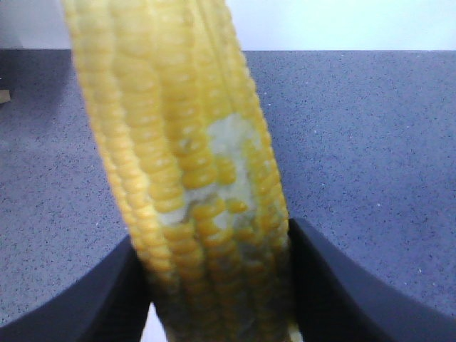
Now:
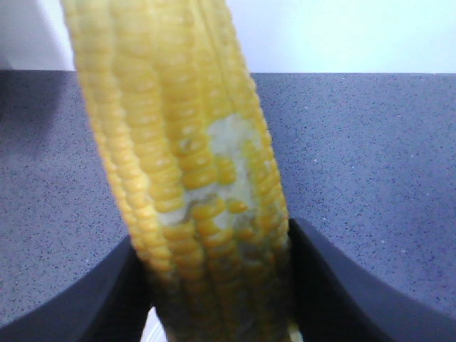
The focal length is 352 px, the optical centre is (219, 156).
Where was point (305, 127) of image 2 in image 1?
[305, 101]
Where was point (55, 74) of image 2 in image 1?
[64, 52]
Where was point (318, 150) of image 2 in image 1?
[317, 122]
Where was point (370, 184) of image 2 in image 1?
[367, 153]
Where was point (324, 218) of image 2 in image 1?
[323, 183]
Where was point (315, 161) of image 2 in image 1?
[314, 132]
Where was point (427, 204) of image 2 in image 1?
[421, 170]
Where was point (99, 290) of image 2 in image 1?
on the gripper
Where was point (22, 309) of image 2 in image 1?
[35, 267]
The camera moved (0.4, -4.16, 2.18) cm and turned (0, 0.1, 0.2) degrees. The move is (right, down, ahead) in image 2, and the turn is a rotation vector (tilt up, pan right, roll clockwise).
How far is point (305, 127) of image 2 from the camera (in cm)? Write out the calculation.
Match in image 1: (305, 101)
Lens distortion: small
Corrected for the turn = (305, 101) rotated by (0, -0.1, -0.2) degrees = (304, 101)
Shift in y = 101 − 127 = -26 px
Pixels from centre = 101 − 156 = -55 px
Depth = (focal length × move down − pixels from centre × move ahead) / shift = (352 × (-4.16) − (-55) × 2.18) / (-26) = (-1464.32 − (-119.9)) / (-26) = -1344.42 / (-26) = 51.7 cm
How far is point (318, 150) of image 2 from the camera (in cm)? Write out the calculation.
Match in image 1: (317, 122)
Lens distortion: small
Corrected for the turn = (317, 122) rotated by (0, -0.1, -0.2) degrees = (316, 122)
Shift in y = 122 − 150 = -28 px
Pixels from centre = 122 − 156 = -34 px
Depth = (focal length × move down − pixels from centre × move ahead) / shift = (352 × (-4.16) − (-34) × 2.18) / (-28) = (-1464.32 − (-74.12)) / (-28) = -1390.2 / (-28) = 49.6 cm
